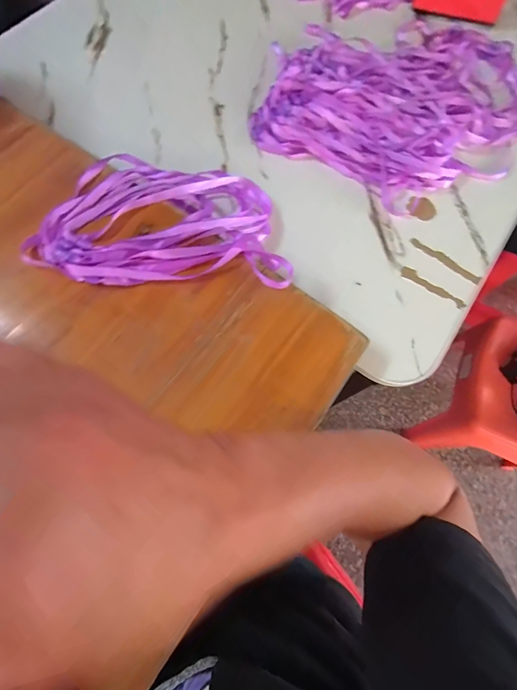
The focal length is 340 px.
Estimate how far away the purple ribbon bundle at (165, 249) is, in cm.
40.8
